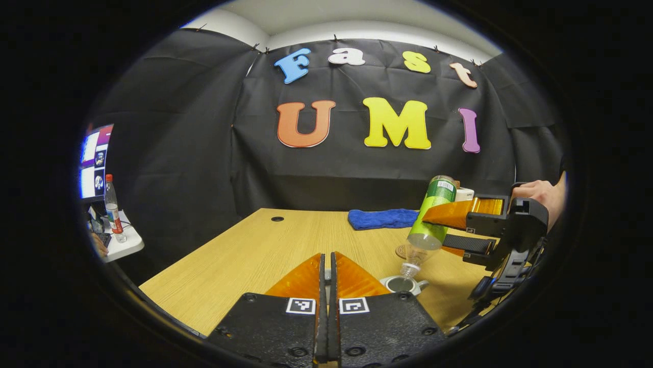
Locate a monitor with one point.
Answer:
[94, 161]

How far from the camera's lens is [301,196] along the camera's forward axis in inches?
30.84

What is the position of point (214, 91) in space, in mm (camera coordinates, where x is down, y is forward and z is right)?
(-597, 580, -611)

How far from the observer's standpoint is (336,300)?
7.3 centimetres

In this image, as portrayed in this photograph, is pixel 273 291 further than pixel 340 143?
No

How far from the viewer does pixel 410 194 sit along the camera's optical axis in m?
0.706

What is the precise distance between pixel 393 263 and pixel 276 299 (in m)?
0.345

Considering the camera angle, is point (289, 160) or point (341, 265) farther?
point (289, 160)

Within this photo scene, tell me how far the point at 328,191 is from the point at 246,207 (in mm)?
480

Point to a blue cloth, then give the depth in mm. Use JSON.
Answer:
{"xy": [380, 219], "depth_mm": 578}

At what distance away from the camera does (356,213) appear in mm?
654

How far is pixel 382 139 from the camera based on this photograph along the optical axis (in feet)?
2.309

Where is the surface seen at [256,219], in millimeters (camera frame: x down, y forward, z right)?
(147, 608, -279)

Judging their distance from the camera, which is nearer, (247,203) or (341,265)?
(341,265)

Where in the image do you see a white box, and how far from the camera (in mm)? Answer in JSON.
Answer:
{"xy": [465, 193], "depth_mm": 448}

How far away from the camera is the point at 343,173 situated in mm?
740

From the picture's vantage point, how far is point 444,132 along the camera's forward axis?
0.633 m

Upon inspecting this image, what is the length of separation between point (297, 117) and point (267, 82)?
14.99 inches

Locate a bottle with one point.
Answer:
(113, 209)

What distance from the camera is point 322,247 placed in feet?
1.360

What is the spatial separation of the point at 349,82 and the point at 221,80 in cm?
74.3
